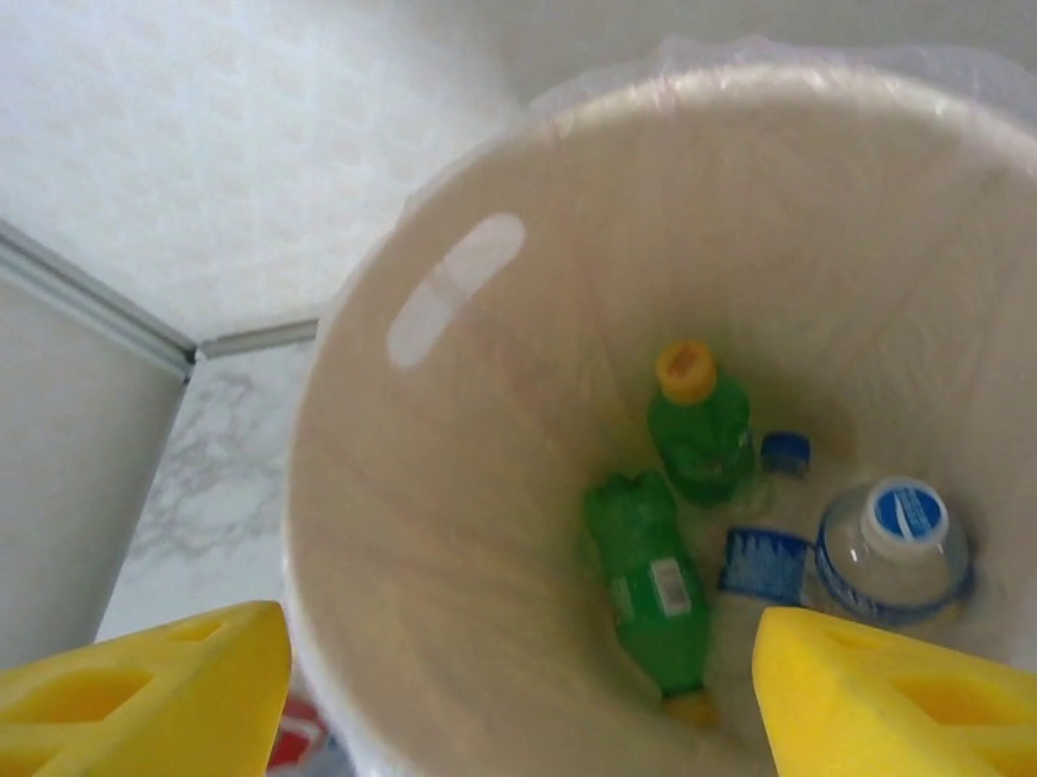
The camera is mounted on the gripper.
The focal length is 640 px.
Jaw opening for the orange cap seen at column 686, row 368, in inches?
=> 1.2 in
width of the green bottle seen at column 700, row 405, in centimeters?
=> 5.9 cm
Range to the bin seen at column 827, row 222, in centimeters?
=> 27.1 cm
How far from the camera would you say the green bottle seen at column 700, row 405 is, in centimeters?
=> 36.1 cm
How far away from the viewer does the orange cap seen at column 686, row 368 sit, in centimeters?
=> 34.8 cm
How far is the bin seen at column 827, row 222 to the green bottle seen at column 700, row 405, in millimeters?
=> 123 mm
